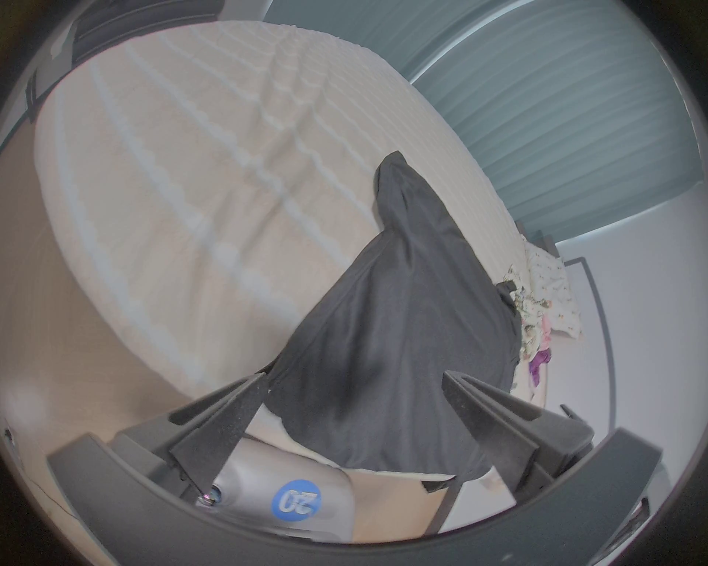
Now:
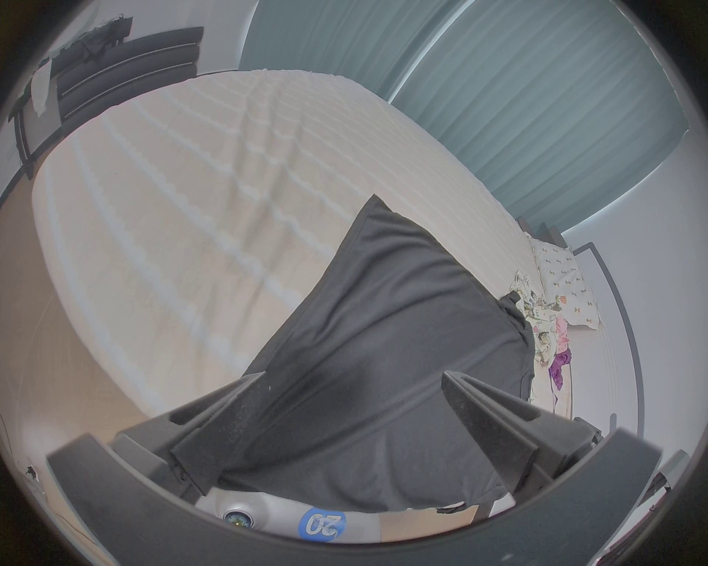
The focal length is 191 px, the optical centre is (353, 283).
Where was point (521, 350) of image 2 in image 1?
[511, 338]
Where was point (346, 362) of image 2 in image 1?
[359, 298]
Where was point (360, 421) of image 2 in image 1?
[367, 365]
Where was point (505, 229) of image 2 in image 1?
[504, 226]
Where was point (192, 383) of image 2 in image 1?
[183, 297]
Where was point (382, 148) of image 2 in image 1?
[401, 119]
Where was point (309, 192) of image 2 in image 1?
[333, 136]
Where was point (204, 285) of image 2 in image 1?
[216, 194]
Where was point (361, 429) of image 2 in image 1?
[368, 374]
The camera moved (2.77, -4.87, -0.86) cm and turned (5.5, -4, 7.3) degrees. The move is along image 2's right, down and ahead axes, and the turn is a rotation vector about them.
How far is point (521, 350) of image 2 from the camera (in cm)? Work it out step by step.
Match in image 1: (511, 338)
Lens distortion: too large to triangulate
Depth by eye: about 38.1 cm
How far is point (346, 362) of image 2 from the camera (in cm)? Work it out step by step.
Match in image 1: (359, 298)
Lens distortion: small
Corrected for the turn = (359, 298) rotated by (-5.5, 4, -7.3) degrees = (376, 315)
Parallax in y = 315 - 362 = -47 px
Pixels from centre = 315 - 283 = 32 px
Depth = (focal length * move down - pixels from centre * move ahead) / parallax = (191 * (-4.87) - 32 * (-0.86)) / (-47) = (-930.17 - (-27.52)) / (-47) = -902.65 / (-47) = 19.2 cm
